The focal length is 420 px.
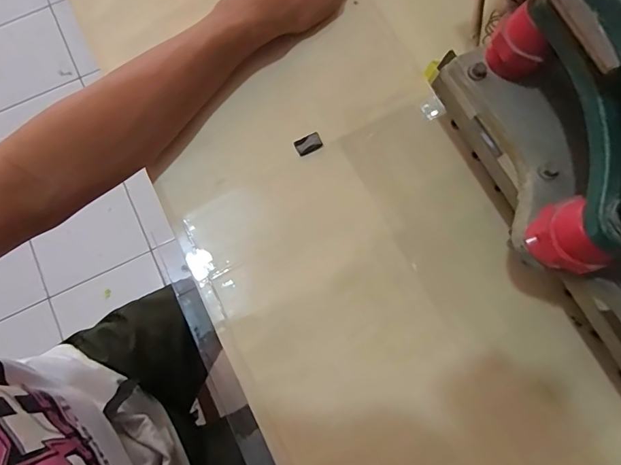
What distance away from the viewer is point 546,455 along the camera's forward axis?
349 mm

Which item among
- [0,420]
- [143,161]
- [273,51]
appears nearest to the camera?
[0,420]

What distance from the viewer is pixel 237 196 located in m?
0.363

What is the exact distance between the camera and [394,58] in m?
0.404

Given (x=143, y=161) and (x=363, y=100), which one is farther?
(x=363, y=100)

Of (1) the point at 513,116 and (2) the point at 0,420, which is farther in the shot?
(1) the point at 513,116

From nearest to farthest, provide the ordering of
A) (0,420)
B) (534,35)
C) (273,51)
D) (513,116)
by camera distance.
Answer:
(0,420)
(534,35)
(513,116)
(273,51)

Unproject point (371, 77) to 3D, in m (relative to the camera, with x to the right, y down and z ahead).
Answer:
(0.054, -0.144, 0.396)

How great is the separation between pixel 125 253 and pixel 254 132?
987 millimetres

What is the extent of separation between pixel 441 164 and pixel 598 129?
5.91 inches

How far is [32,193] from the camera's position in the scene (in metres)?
0.286

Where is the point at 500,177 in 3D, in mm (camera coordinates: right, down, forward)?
(139, -43, 340)

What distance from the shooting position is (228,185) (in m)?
0.363

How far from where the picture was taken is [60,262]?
1159mm

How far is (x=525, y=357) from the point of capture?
36.2 cm

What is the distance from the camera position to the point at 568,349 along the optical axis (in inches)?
14.40

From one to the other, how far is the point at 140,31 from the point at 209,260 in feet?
0.769

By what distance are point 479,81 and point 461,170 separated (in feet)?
0.318

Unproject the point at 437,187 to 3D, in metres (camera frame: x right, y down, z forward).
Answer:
(0.105, -0.040, 0.381)

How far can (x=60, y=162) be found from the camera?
29.3 cm

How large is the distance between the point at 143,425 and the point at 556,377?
1.408 ft

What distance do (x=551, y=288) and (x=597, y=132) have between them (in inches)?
6.61

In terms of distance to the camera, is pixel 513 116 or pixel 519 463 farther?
pixel 519 463
